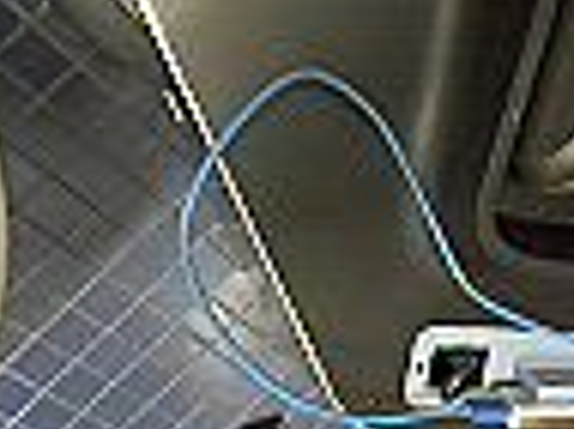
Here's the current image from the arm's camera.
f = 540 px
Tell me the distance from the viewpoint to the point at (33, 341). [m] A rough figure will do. About 0.64 metres
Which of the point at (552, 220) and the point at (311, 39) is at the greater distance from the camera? The point at (552, 220)
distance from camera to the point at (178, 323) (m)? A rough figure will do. About 0.67 metres
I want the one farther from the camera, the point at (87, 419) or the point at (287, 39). The point at (87, 419)
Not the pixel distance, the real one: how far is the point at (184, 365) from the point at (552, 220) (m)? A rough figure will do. About 0.49 metres
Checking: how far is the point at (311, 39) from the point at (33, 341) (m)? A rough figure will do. About 0.53 metres
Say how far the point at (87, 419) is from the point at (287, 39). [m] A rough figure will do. About 0.59 metres
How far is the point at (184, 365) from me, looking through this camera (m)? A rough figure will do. About 0.68 metres
